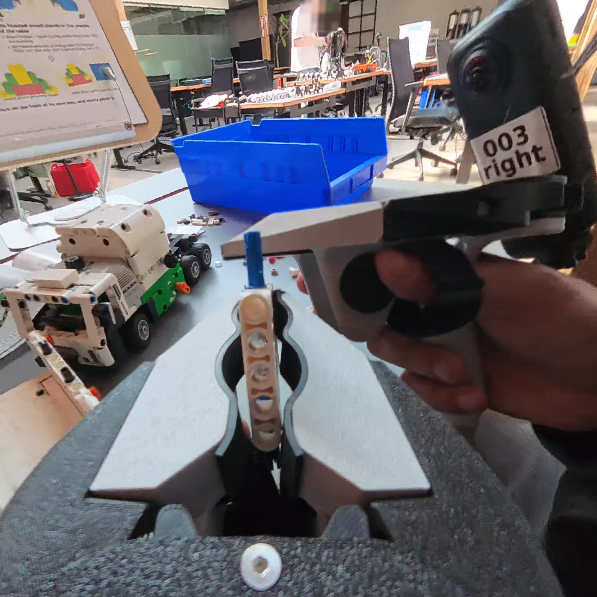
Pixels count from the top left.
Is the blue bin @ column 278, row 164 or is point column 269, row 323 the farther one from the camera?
It's the blue bin @ column 278, row 164.

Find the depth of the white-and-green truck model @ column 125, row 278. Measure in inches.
Maybe 10.0 in.

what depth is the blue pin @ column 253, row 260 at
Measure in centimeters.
Looks like 9.6 cm.

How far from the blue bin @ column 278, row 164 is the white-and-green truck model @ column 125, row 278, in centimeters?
Roughly 30.0 cm.

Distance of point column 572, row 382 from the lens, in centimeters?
Point column 572, row 382 sits about 16.7 cm away.

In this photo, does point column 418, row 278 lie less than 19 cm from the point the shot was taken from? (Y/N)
Y.

